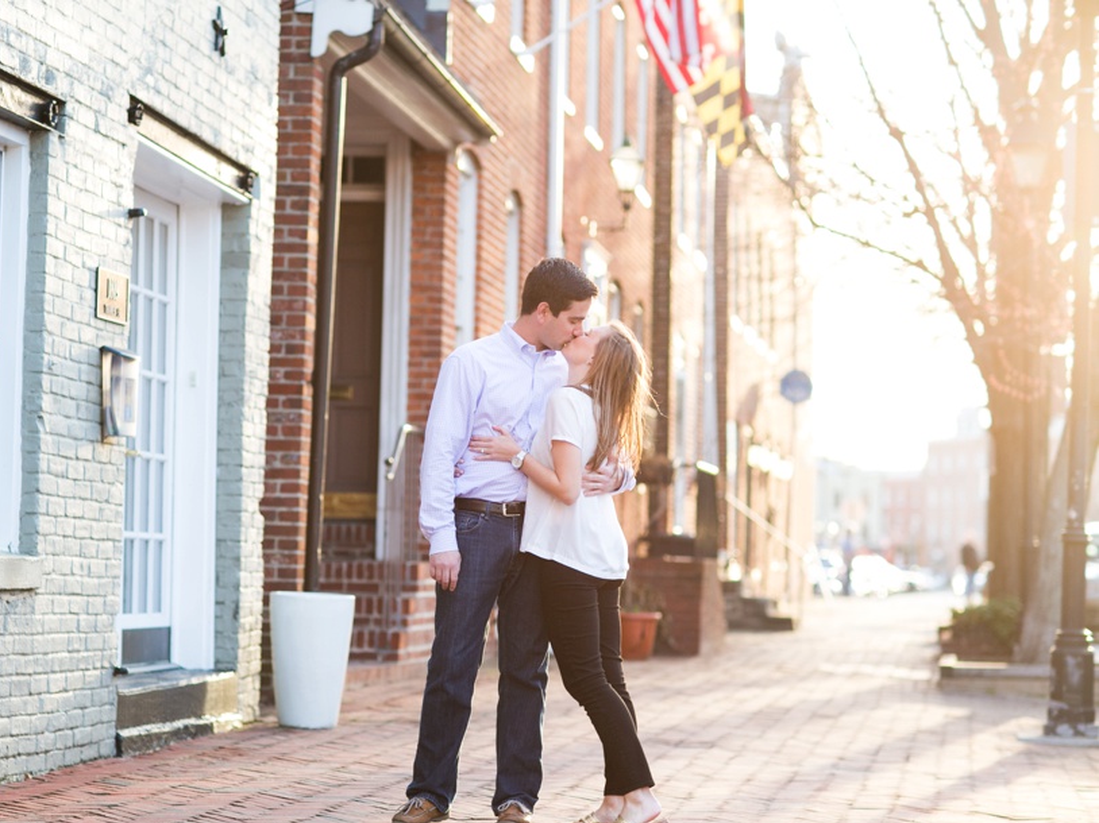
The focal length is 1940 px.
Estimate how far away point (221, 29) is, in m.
9.750
